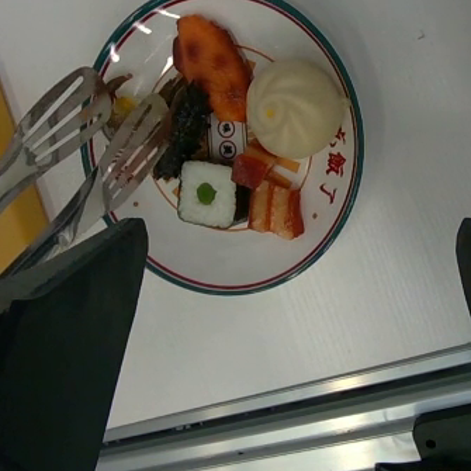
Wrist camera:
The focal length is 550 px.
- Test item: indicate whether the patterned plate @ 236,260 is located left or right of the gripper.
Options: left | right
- left
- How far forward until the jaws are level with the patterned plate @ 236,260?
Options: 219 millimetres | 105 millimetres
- 105 millimetres
